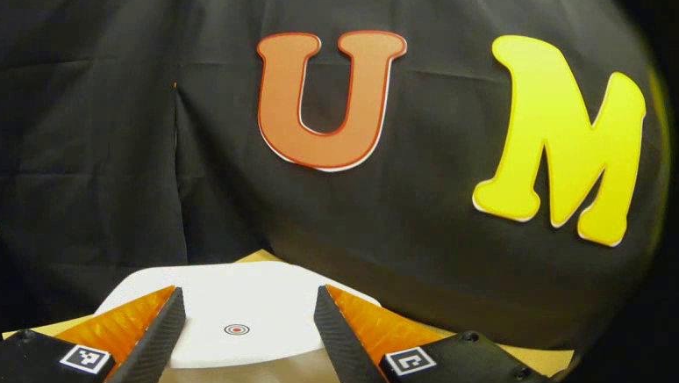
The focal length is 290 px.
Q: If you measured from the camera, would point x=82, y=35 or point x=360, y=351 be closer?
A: point x=360, y=351
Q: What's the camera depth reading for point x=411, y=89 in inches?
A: 16.4 inches
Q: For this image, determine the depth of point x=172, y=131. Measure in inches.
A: 25.2 inches
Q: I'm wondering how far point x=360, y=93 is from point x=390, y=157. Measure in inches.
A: 5.2 inches
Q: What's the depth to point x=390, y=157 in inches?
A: 18.3 inches
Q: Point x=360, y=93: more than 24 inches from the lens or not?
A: no
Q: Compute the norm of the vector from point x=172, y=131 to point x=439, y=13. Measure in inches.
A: 27.8 inches
